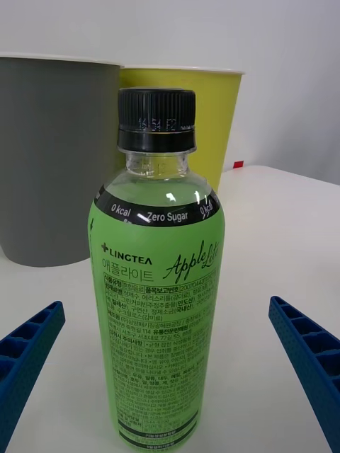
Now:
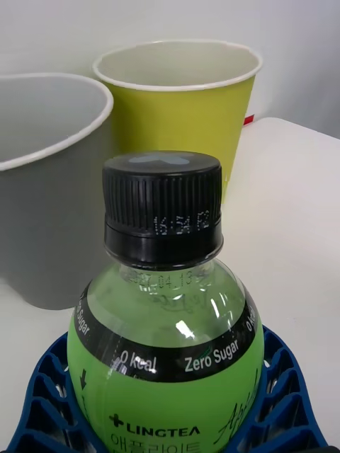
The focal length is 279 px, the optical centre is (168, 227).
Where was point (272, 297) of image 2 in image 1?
[261, 271]
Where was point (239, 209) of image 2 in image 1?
[229, 215]
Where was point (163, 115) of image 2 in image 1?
hidden
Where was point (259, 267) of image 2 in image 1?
[248, 251]
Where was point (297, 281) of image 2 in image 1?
[286, 262]
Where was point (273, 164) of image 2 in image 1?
[260, 191]
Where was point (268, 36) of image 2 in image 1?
[253, 95]
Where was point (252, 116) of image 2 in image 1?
[242, 162]
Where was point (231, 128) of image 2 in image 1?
[221, 121]
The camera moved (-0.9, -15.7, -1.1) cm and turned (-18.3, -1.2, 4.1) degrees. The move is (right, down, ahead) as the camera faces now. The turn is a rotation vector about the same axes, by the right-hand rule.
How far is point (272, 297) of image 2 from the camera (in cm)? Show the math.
Match in image 1: (261, 271)
Lens distortion: small
With the camera's turn undone = (261, 271) rotated by (18.3, 1.2, -4.1) degrees = (268, 174)
Shift in y = 174 - 297 = -123 px
Pixels from centre = 174 - 227 = -53 px
Depth = (focal length * move down - pixels from centre * move ahead) / shift = (279 * (-15.7) - (-53) * (-1.1)) / (-123) = (-4380.3 - 58.3) / (-123) = -4438.6 / (-123) = 36.1 cm
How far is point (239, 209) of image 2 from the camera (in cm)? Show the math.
Match in image 1: (229, 215)
Lens distortion: small
With the camera's turn undone = (229, 215) rotated by (18.3, 1.2, -4.1) degrees = (235, 116)
Shift in y = 116 - 209 = -93 px
Pixels from centre = 116 - 227 = -111 px
Depth = (focal length * move down - pixels from centre * move ahead) / shift = (279 * (-15.7) - (-111) * (-1.1)) / (-93) = (-4380.3 - 122.1) / (-93) = -4502.4 / (-93) = 48.4 cm
